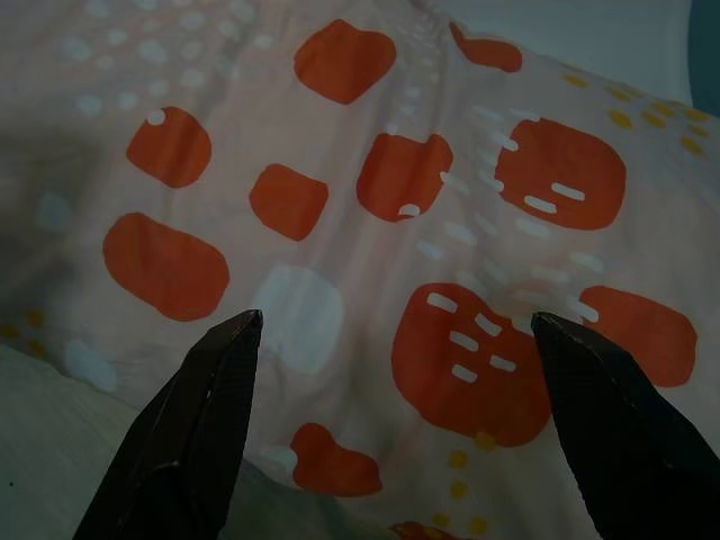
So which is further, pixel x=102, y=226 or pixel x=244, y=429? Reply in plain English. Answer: Between pixel x=102, y=226 and pixel x=244, y=429, the more distant from the lens is pixel x=102, y=226.
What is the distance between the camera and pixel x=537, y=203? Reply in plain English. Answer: Pixel x=537, y=203 has a depth from the camera of 9.6 in.
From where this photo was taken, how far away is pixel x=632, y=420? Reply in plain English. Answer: The depth of pixel x=632, y=420 is 2.9 in.
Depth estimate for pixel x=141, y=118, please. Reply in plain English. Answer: Pixel x=141, y=118 lies at roughly 10.4 in from the camera.
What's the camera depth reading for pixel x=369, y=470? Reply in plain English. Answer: The z-distance from the camera to pixel x=369, y=470 is 9.3 in.
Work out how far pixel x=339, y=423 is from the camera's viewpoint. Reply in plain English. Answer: The z-distance from the camera to pixel x=339, y=423 is 9.2 in.
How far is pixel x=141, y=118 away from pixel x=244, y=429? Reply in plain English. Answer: The real-world distance between pixel x=141, y=118 and pixel x=244, y=429 is approximately 9.1 in.
